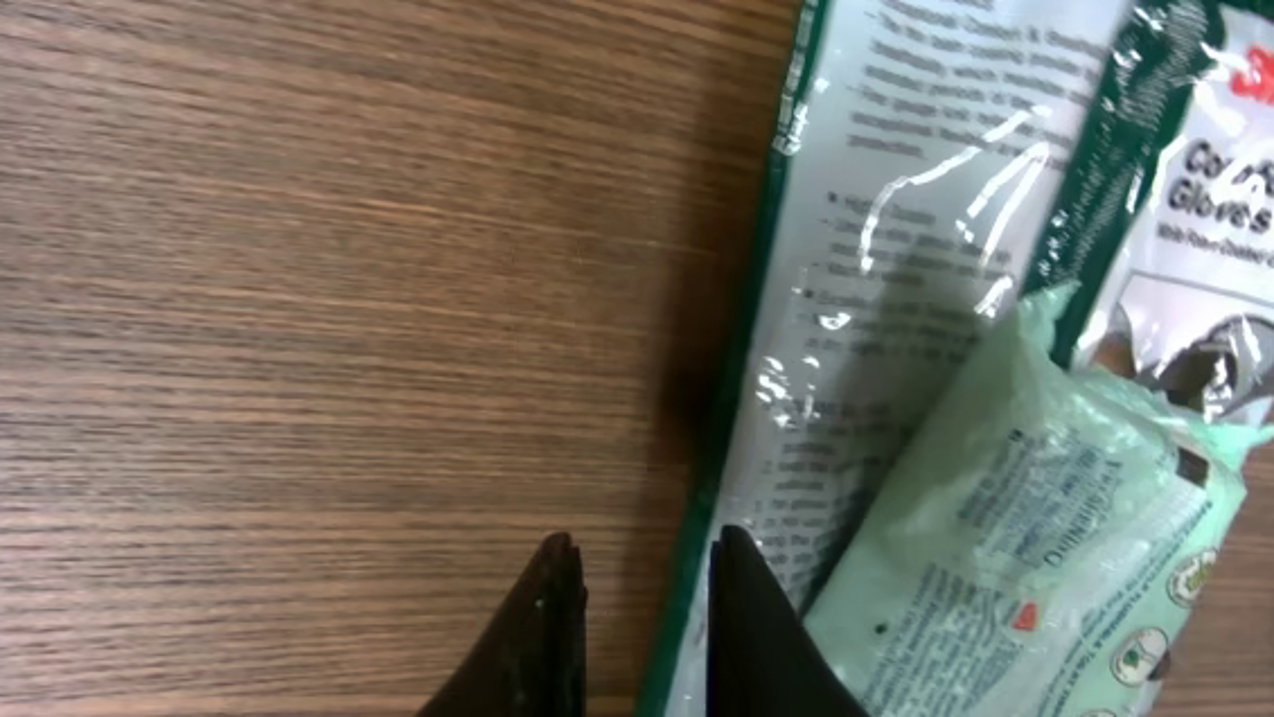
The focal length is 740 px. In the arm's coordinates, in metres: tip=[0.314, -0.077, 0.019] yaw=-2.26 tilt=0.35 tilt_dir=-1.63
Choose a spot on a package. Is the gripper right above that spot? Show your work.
Package: pixel (1000, 612)
Where the gripper would land: (588, 460)
Error right in the picture ≈ 0.065 m
Error up in the picture ≈ -0.023 m
Picture right, in the arm's axes = (cos(yaw), sin(yaw)) = (cos(-2.26), sin(-2.26)) = (-0.636, -0.772)
Picture up, in the arm's axes = (-sin(yaw), cos(yaw)) = (0.772, -0.636)
Move = error right · picture right + error up · picture up = 0.065 · (-0.636, -0.772) + (-0.023) · (0.772, -0.636) = (-0.059, -0.036) m
Goal = tip + move = (0.314, -0.077) + (-0.059, -0.036) = (0.255, -0.113) m
Length of the move = √((-0.059)² + (-0.036)²) = 0.069 m
Lined up (within 0.02 m)? 0.069 ≥ 0.02, so no
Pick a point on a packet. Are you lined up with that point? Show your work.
Packet: pixel (1221, 156)
Where the gripper would land: (588, 460)
Error right in the picture ≈ 0.119 m
Error up in the picture ≈ 0.052 m
Picture right, in the arm's axes = (cos(yaw), sin(yaw)) = (cos(-2.26), sin(-2.26)) = (-0.636, -0.772)
Picture up, in the arm's axes = (-sin(yaw), cos(yaw)) = (0.772, -0.636)
Move = error right · picture right + error up · picture up = 0.119 · (-0.636, -0.772) + 0.052 · (0.772, -0.636) = (-0.036, -0.125) m
Goal = tip + move = (0.314, -0.077) + (-0.036, -0.125) = (0.278, -0.202) m
Length of the move = √((-0.036)² + (-0.125)²) = 0.130 m
Lined up (within 0.02 m)? 0.130 ≥ 0.02, so no
